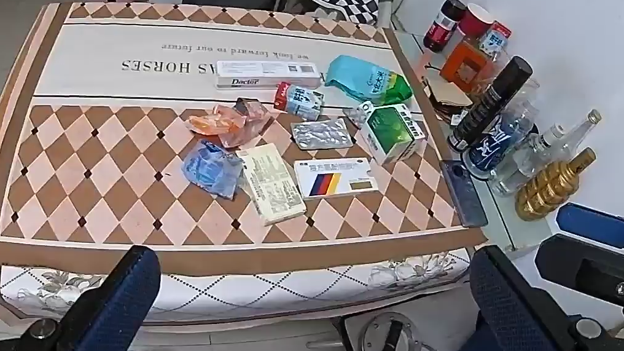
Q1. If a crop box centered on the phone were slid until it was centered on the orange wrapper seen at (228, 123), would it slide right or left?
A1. left

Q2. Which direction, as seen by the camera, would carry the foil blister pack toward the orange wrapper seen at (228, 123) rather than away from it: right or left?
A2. left

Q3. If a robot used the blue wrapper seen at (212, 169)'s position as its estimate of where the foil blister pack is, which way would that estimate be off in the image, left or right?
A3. left

